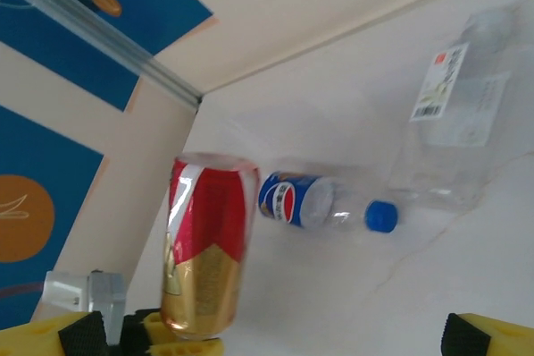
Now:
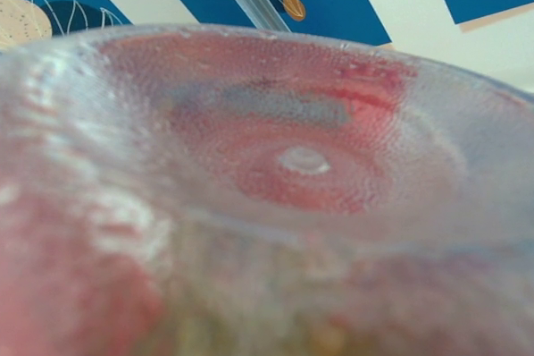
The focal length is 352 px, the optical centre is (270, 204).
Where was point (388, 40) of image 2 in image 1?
[210, 13]
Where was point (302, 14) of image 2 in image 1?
[118, 8]
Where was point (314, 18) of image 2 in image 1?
[132, 9]
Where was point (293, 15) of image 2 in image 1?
[109, 11]
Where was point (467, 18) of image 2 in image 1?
out of view
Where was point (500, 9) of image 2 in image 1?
out of view
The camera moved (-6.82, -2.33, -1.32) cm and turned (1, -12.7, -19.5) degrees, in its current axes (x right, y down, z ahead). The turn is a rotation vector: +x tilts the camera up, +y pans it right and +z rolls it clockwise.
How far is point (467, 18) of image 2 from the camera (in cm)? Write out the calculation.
In image 1: out of view, so can't triangulate
Estimated depth ≈ 50.1 cm
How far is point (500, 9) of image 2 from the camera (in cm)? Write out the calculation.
In image 1: out of view, so can't triangulate
Estimated depth ≈ 46.2 cm
